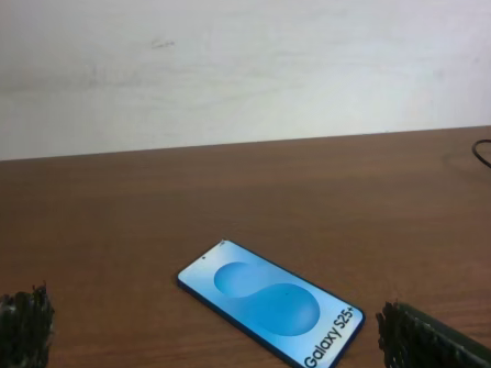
The displacement from the fingertips to the phone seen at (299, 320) in the end-effector frame is 63mm right, 149mm down and 145mm forward.
